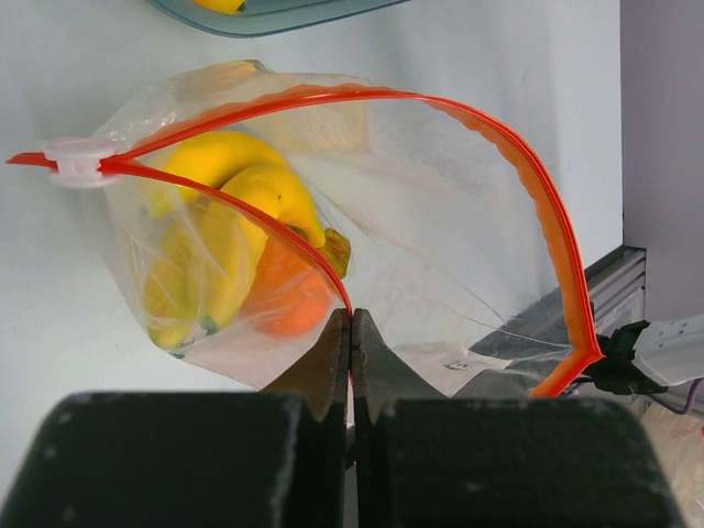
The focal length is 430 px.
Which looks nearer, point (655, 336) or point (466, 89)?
point (466, 89)

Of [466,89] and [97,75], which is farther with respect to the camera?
[466,89]

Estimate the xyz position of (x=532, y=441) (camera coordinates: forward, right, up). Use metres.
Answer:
(0.032, 0.013, -0.013)

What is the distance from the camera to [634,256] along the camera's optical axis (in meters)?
0.786

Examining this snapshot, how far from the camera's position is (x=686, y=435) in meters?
0.814

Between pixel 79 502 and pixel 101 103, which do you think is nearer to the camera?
pixel 79 502

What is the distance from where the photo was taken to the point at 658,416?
2.881 feet

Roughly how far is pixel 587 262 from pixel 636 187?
20.7 centimetres

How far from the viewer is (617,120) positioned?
0.674 m

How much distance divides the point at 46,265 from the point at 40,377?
0.073 meters

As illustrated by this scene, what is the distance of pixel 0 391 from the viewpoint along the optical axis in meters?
0.263

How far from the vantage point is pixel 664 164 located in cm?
72.0

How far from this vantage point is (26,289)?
0.263 m

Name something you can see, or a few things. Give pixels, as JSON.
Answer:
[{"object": "orange", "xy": [288, 298]}, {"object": "banana", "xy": [237, 210]}, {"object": "white slider", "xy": [80, 164]}]

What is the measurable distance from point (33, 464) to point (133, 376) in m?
0.314

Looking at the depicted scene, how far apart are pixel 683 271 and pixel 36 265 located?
36.56 inches

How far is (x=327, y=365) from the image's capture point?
9.5 cm

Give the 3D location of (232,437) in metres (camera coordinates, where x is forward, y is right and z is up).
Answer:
(0.033, -0.009, -0.013)
